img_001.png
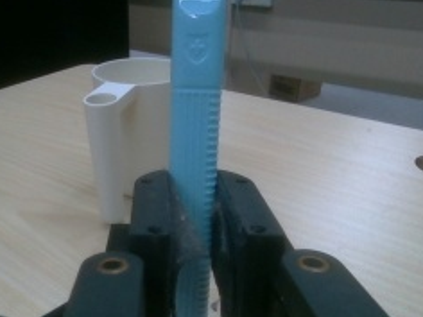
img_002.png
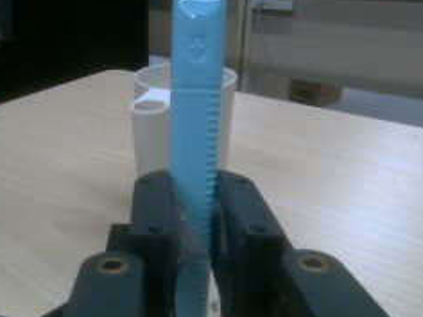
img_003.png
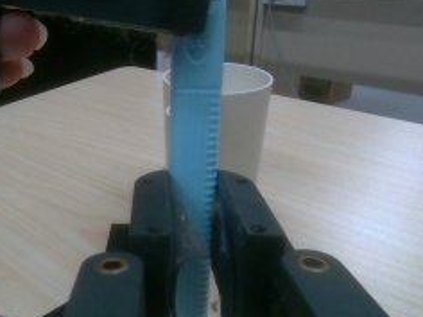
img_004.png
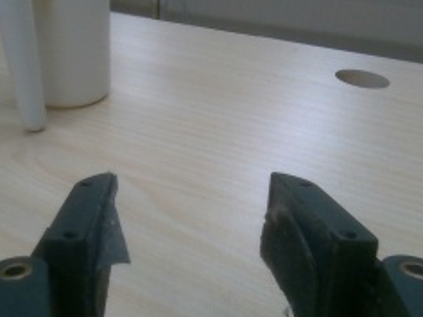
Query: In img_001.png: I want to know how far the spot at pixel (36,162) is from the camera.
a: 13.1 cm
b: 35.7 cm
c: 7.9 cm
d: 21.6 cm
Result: b
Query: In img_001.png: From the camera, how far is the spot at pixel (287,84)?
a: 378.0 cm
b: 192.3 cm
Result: b
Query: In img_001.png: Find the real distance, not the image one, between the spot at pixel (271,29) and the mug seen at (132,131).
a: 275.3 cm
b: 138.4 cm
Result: b
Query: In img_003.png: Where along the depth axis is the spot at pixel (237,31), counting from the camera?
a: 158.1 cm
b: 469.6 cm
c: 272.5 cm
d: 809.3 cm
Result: a
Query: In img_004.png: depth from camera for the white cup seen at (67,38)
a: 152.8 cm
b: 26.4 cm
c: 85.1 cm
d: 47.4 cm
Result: b
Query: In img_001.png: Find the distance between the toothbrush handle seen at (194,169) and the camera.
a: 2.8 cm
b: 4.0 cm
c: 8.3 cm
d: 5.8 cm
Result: c
